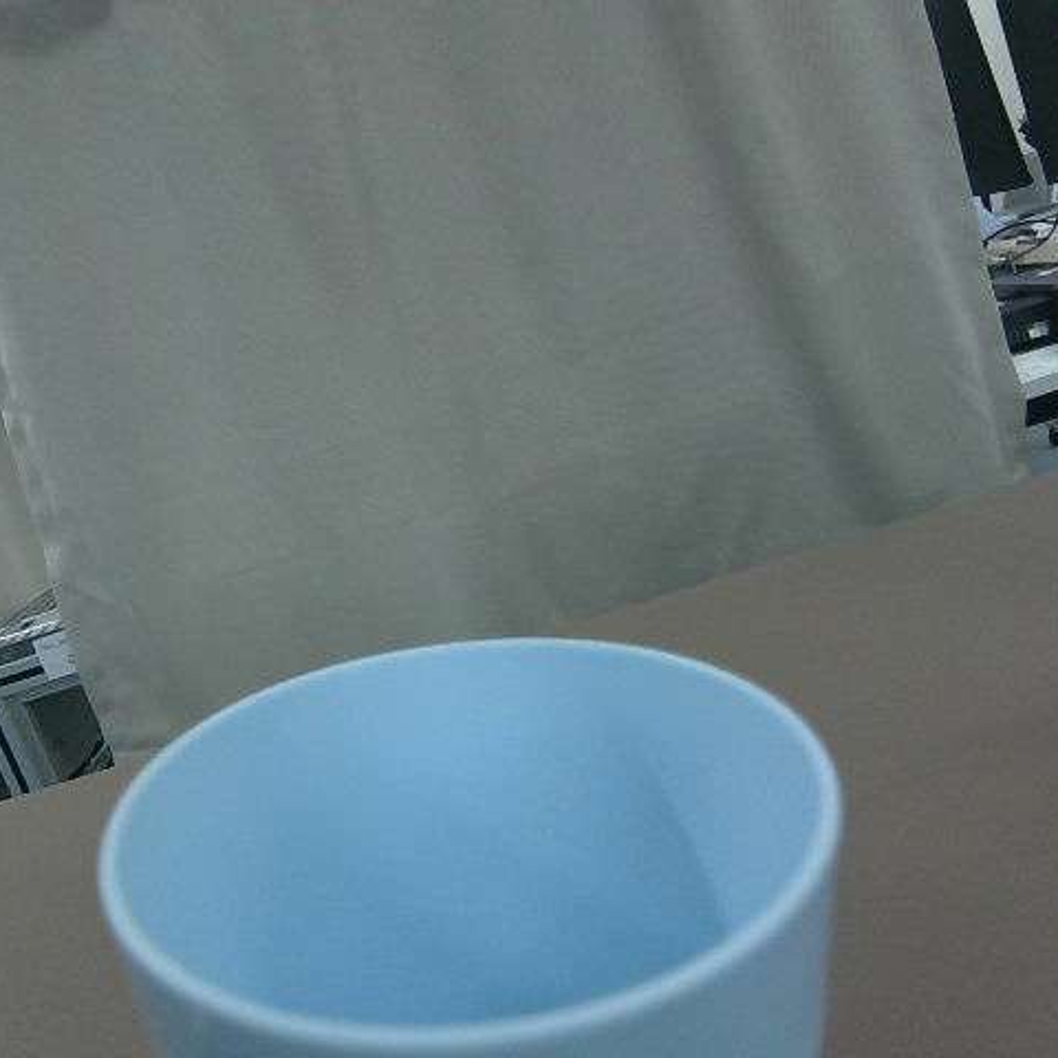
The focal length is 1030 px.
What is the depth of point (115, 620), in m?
1.107
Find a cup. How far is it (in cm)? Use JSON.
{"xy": [499, 847], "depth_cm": 18.0}
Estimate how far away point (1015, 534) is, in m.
0.456
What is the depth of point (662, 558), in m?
1.097
